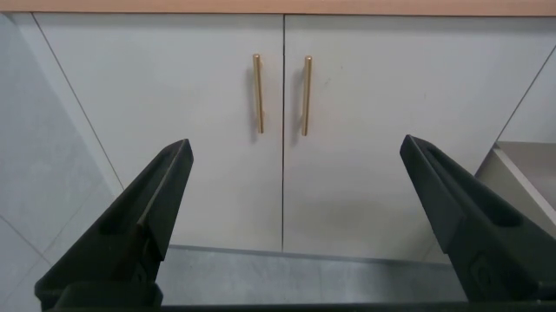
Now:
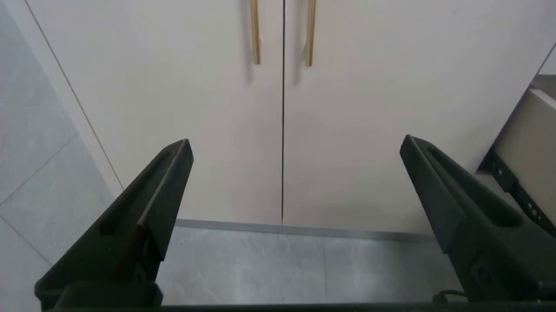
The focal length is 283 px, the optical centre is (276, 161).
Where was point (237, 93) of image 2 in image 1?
[243, 150]
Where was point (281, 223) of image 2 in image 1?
[280, 249]
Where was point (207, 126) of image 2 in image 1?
[216, 174]
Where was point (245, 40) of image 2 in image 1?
[250, 111]
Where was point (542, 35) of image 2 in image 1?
[499, 113]
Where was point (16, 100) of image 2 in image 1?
[55, 160]
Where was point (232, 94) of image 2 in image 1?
[239, 151]
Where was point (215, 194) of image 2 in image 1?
[222, 227]
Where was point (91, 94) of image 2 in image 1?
[116, 147]
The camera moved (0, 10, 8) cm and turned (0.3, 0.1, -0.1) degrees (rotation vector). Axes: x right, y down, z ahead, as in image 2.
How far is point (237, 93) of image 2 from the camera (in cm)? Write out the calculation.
Same point in image 1: (243, 150)
Lens distortion: small
With the camera's turn undone = (243, 150) rotated by (-0.3, -0.1, 0.1) degrees = (243, 151)
Shift in y = 151 - 93 = 58 px
Pixels from centre = 151 - 161 = -10 px
Depth = (focal length × move down - pixels from centre × move ahead) / shift = (283 × 10 - (-10) × 8) / 58 = (2830 - (-80)) / 58 = 2910 / 58 = 50.2 cm
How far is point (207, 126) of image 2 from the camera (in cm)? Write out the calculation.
Same point in image 1: (216, 174)
Lens distortion: small
With the camera's turn undone = (216, 174) rotated by (-0.3, -0.1, 0.1) degrees = (215, 175)
Shift in y = 175 - 126 = 49 px
Pixels from centre = 175 - 161 = 14 px
Depth = (focal length × move down - pixels from centre × move ahead) / shift = (283 × 10 - 14 × 8) / 49 = (2830 - 112) / 49 = 2718 / 49 = 55.5 cm
